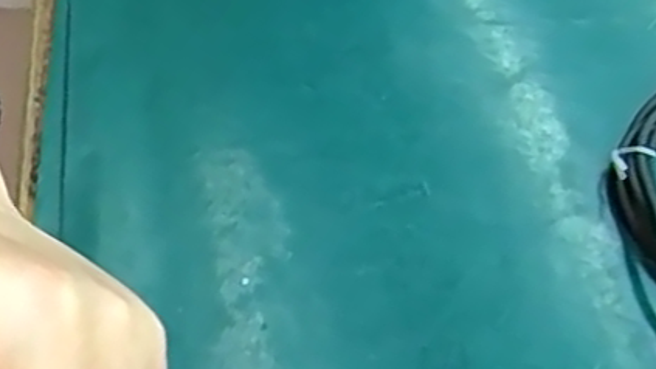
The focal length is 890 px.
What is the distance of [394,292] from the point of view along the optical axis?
0.308 metres

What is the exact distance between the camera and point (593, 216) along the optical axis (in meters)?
0.335

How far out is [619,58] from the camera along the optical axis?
389mm

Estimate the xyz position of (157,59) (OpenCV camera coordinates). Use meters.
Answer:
(-0.070, -0.052, 0.361)

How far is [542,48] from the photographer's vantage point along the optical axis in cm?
39.0

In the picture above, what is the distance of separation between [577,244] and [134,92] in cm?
18.0

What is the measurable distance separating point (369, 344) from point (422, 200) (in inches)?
2.53

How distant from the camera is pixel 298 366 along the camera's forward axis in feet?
0.954

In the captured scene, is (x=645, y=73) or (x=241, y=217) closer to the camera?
(x=241, y=217)

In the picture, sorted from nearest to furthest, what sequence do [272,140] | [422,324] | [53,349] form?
[53,349], [422,324], [272,140]

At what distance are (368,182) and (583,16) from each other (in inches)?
5.68

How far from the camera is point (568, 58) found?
0.388 meters

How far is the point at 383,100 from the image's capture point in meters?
0.360

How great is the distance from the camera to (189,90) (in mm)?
355

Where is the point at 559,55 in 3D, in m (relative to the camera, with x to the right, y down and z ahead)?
(0.101, -0.057, 0.389)

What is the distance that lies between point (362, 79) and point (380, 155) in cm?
4.0

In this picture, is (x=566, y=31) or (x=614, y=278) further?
(x=566, y=31)

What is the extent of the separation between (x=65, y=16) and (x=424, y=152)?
6.39 inches

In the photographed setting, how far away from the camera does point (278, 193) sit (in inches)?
12.95

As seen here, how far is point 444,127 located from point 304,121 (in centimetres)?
5.6

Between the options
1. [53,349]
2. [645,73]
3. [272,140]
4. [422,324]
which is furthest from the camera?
[645,73]

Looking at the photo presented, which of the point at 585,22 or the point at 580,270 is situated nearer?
the point at 580,270

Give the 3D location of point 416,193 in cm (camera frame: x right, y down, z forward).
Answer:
(3.3, 0.3, 33.3)
